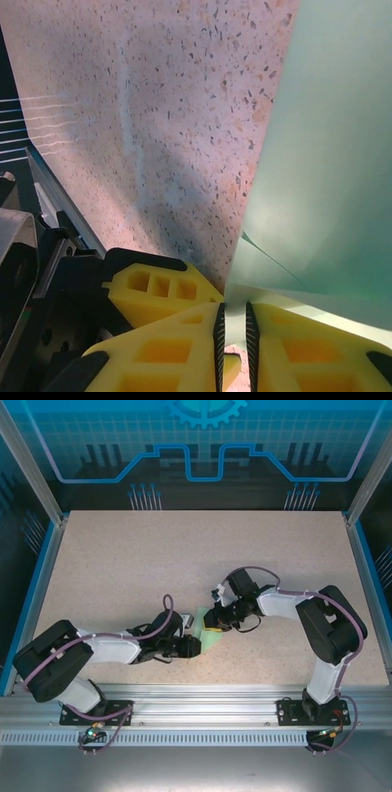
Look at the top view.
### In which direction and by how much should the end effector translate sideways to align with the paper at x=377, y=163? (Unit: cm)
right: 3.6

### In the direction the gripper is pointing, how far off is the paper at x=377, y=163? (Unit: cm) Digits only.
0.9

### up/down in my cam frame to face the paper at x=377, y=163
up

